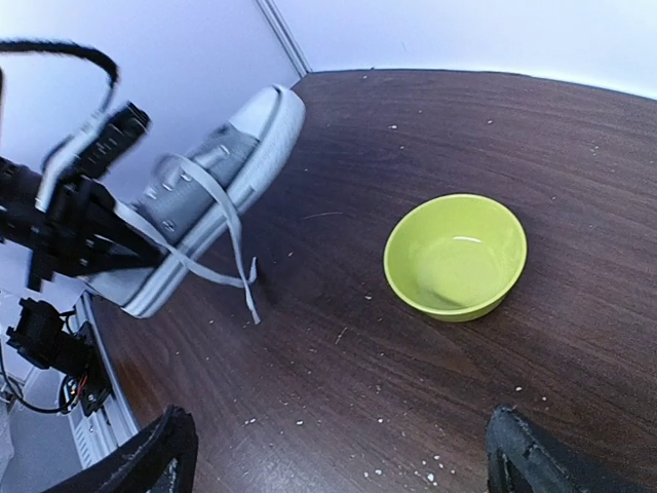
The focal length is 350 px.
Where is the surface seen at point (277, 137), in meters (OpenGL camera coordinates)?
(-0.046, 0.088, -0.275)

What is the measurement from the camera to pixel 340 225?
1.308 feet

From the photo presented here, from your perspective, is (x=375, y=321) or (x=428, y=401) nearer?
(x=428, y=401)

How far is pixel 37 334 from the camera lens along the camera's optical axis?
34.7 centimetres

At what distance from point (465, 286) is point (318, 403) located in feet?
0.525

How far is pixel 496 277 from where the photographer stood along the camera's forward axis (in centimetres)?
26.3

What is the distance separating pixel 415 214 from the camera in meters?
0.296

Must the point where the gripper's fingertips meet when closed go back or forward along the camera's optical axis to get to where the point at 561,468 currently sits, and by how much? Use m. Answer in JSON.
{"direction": "back", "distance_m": 0.039}

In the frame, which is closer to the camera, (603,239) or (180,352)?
(603,239)

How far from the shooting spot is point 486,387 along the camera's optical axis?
23.0cm

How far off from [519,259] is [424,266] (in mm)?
91

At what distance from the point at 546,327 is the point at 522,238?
0.074 metres

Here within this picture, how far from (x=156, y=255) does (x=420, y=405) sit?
24.1 centimetres

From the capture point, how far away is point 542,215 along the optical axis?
29.3 centimetres

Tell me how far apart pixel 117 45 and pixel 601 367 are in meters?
0.823

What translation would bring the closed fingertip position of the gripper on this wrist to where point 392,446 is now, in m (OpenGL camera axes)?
(0.043, -0.098, -0.140)

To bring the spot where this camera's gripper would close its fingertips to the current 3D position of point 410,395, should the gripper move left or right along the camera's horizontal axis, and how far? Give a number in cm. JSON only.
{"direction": "right", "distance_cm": 5.8}

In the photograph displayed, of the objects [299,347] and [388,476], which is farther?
[299,347]

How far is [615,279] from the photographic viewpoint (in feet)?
0.736

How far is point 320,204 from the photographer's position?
43.5 centimetres

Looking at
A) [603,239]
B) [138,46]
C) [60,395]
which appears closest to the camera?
[603,239]

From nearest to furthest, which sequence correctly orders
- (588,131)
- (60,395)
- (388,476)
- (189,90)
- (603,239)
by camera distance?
(388,476)
(603,239)
(588,131)
(60,395)
(189,90)

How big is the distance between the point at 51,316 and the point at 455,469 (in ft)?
1.731

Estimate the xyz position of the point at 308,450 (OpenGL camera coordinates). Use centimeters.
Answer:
(-2.1, -17.1, -25.5)

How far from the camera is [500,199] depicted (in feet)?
1.066

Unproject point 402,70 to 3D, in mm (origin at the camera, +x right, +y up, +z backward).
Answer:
(127, 320, -579)

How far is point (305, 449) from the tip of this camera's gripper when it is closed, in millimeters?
203
